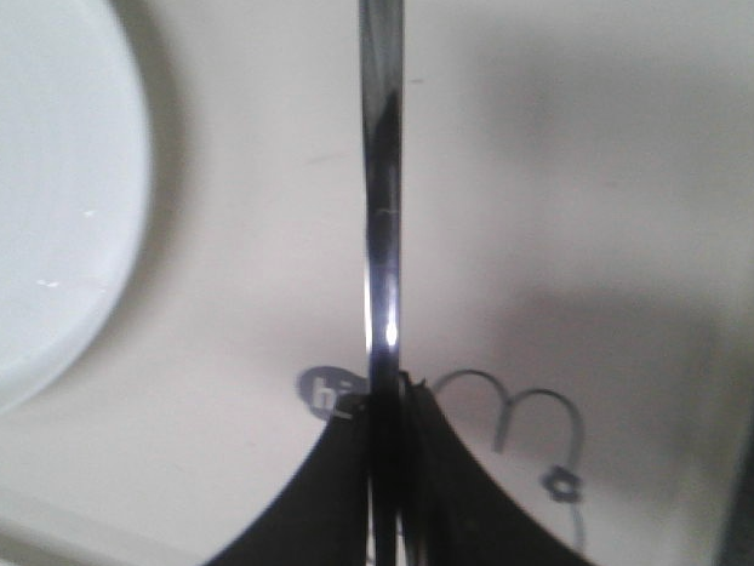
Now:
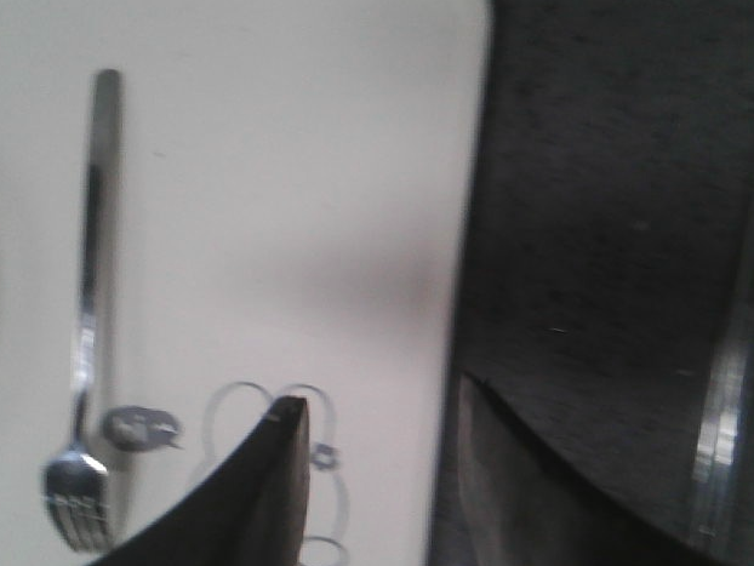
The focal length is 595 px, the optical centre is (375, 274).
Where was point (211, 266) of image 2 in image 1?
[477, 228]
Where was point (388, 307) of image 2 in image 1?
[683, 324]
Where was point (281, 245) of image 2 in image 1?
[569, 223]
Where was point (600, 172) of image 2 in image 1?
out of view
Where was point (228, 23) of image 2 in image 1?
out of view
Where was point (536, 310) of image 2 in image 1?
out of view
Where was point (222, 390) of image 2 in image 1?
[452, 376]
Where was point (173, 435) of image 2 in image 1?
hidden
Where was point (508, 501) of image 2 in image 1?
on the gripper
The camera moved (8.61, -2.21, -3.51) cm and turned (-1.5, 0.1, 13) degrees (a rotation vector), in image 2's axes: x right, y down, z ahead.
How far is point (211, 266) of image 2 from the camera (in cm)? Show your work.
Same point in image 1: (477, 228)
Lens distortion: small
With the camera's turn undone = (477, 228) rotated by (1.5, -0.1, -13) degrees = (461, 191)
Disparity in x = 461 - 211 = 250 px
Pixels from centre = 461 - 375 = 86 px
Depth = (focal length · move right - pixels from centre · move ahead) / disparity = (595 · 8.61 - 86 · (-3.51)) / 250 = (5122.95 - (-301.86)) / 250 = 5424.81 / 250 = 21.7 cm
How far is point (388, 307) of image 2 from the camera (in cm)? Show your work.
Same point in image 1: (683, 324)
Lens distortion: small
With the camera's turn undone = (683, 324) rotated by (1.5, -0.1, -13) degrees = (683, 238)
Disparity in x = 683 - 388 = 295 px
Pixels from centre = 683 - 375 = 308 px
Depth = (focal length · move right - pixels from centre · move ahead) / disparity = (595 · 8.61 - 308 · (-3.51)) / 295 = (5122.95 - (-1081.08)) / 295 = 6204.03 / 295 = 21.0 cm
